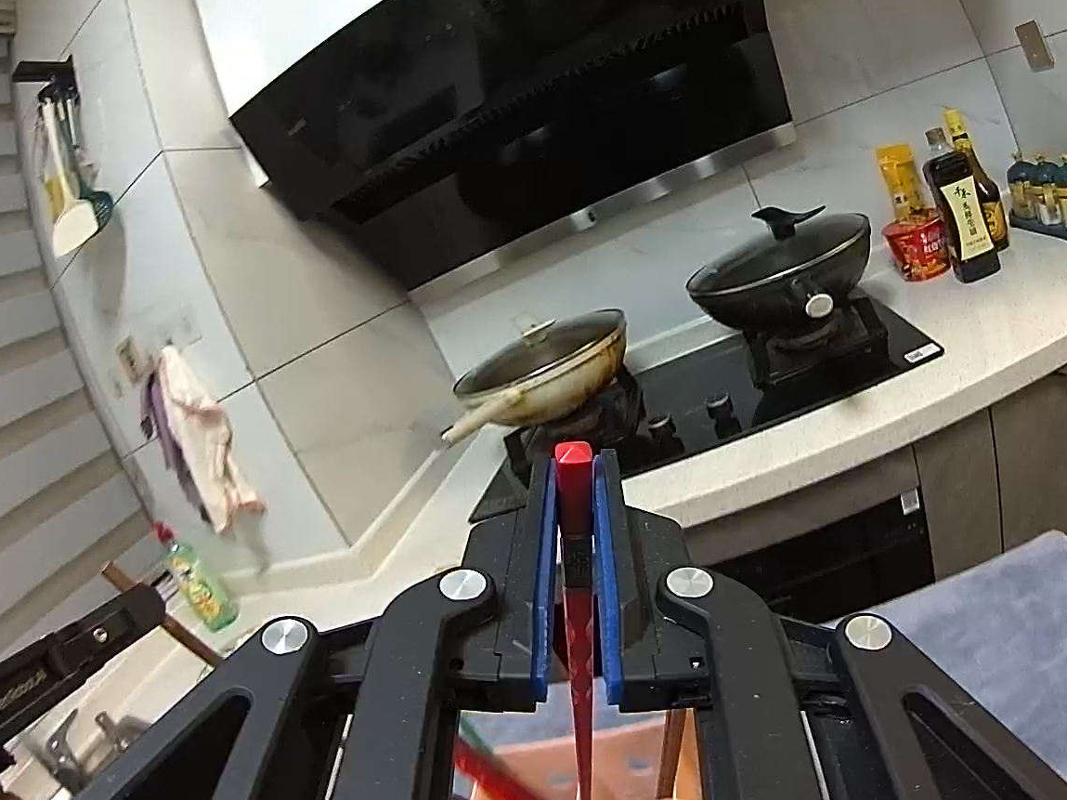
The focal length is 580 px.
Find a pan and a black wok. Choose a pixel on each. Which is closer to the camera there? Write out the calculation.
Pan: at (540, 378), depth ~ 85.7 cm
Black wok: at (783, 281), depth ~ 76.2 cm
Depths: 76.2 < 85.7
Closer: black wok
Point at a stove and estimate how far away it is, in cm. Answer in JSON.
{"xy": [710, 412], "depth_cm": 80.6}
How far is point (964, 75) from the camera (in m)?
0.968
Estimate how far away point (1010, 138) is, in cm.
98.0
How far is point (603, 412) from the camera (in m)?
1.001
